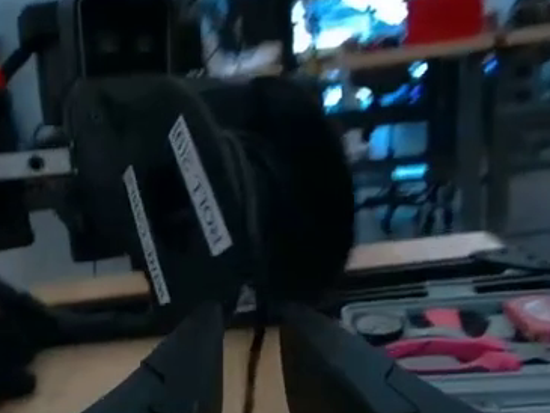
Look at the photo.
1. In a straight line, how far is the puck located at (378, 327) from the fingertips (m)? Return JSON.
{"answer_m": 0.352}
